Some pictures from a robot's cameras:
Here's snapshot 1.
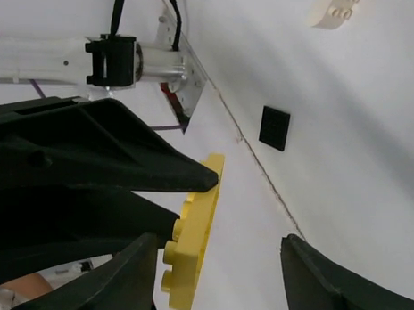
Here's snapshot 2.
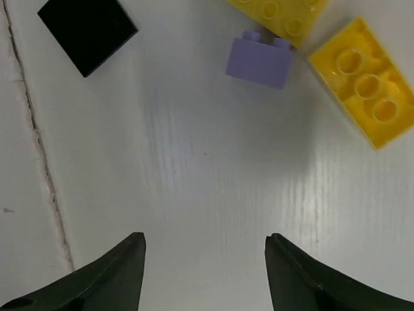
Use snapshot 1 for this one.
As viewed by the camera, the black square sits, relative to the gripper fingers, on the right.
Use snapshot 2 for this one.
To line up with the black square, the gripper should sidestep left.
